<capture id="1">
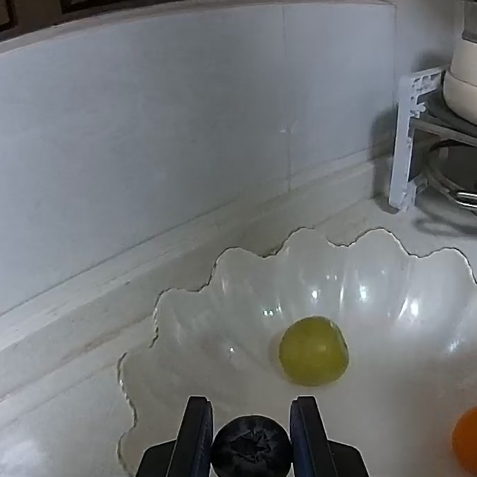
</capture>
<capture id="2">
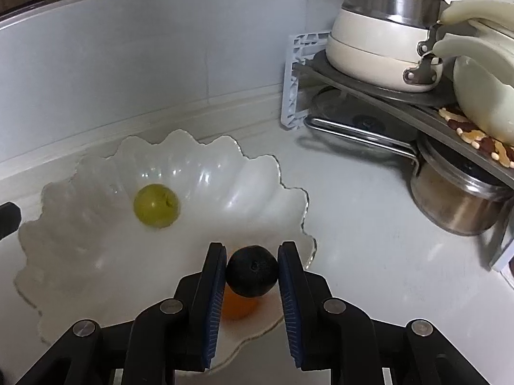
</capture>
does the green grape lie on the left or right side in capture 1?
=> right
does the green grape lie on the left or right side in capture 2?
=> left
